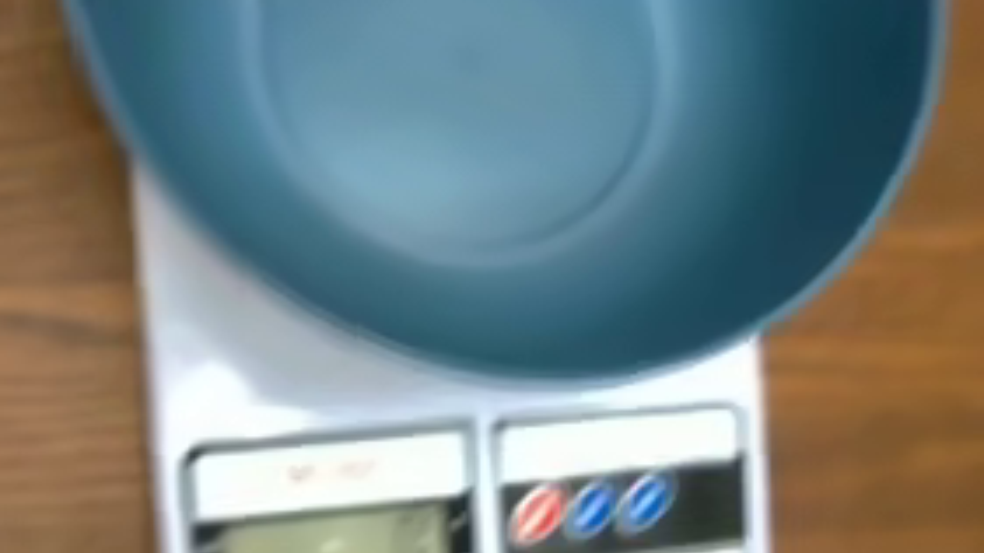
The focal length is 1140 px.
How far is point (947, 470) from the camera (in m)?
0.338
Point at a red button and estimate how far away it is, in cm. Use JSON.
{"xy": [537, 516], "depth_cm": 28.3}
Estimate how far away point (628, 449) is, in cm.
28.9
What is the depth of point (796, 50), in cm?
25.5
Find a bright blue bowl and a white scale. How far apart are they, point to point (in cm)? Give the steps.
Bright blue bowl: at (513, 29), depth ≈ 26.7 cm
White scale: at (435, 523), depth ≈ 27.6 cm
Difference across the image ≈ 11.8 cm
Depth difference = 27.6 − 26.7 = 0.9 cm
Total distance = √(difference across the image² + depth difference²) = √(11.8² + 0.9²) = 11.8 cm
